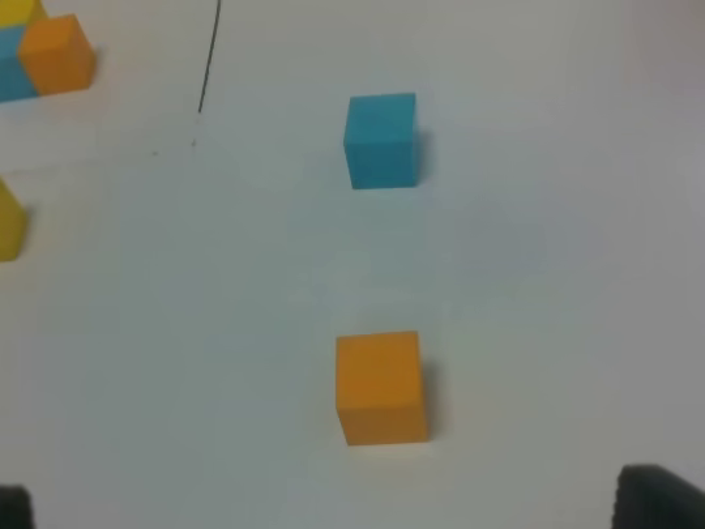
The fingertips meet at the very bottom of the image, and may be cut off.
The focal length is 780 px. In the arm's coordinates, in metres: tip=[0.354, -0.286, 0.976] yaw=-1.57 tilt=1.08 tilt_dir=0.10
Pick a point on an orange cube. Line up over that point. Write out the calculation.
Orange cube: pixel (381, 397)
Where the gripper would land: below the image
Error right in the image: about 0.005 m
Error up in the image: about 0.145 m
Image right, in the arm's axes = (cos(yaw), sin(yaw)) = (cos(-1.57), sin(-1.57)) = (0.001, -1.000)
Image up, in the arm's axes = (-sin(yaw), cos(yaw)) = (1.000, 0.001)
Move = error right * image right + error up * image up = 0.005 * (0.001, -1.000) + 0.145 * (1.000, 0.001) = (0.145, -0.005) m
New position = tip + move = (0.354, -0.286) + (0.145, -0.005) = (0.499, -0.291) m
Length of the move = sqrt(0.145^2 + (-0.005)^2) = 0.145 m
Lined up before moving (within 0.02 m)? 0.145 >= 0.02, so no
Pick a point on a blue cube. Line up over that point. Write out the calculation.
Blue cube: pixel (381, 129)
Where the gripper would land: below the image
Error right in the image: about 0.020 m
Error up in the image: about 0.322 m
Image right, in the arm's axes = (cos(yaw), sin(yaw)) = (cos(-1.57), sin(-1.57)) = (0.001, -1.000)
Image up, in the arm's axes = (-sin(yaw), cos(yaw)) = (1.000, 0.001)
Move = error right * image right + error up * image up = 0.020 * (0.001, -1.000) + 0.322 * (1.000, 0.001) = (0.322, -0.020) m
New position = tip + move = (0.354, -0.286) + (0.322, -0.020) = (0.676, -0.306) m
Length of the move = sqrt(0.322^2 + (-0.020)^2) = 0.323 m
Lined up before moving (within 0.02 m)? 0.323 >= 0.02, so no
